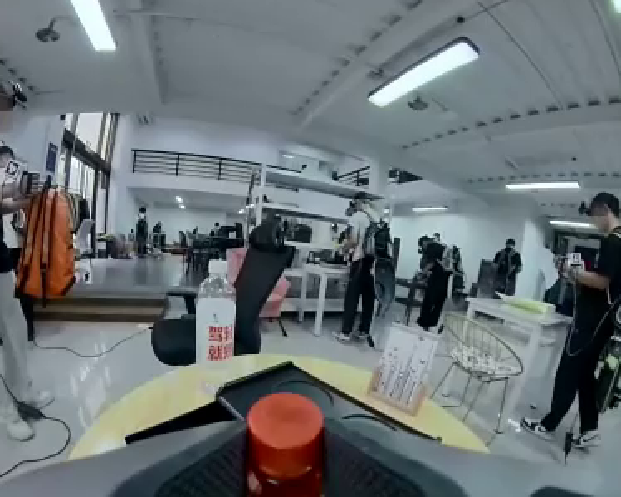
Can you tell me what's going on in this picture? Several people are standing around a bright, white, open indoor space with tables, chairs and shelves, seen from just above a round yellow table.
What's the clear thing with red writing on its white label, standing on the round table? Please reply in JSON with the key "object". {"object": "plastic bottle"}
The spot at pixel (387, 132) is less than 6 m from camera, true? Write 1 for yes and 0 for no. 1
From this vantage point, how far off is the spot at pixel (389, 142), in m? Approx. 4.20 m.
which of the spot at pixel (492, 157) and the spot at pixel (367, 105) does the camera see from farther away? The spot at pixel (492, 157).
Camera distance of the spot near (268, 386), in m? Approx. 0.30 m.
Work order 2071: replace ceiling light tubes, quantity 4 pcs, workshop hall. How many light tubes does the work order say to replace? 4 pcs
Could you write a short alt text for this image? Wide-angle view of people standing among furniture in a large white room.
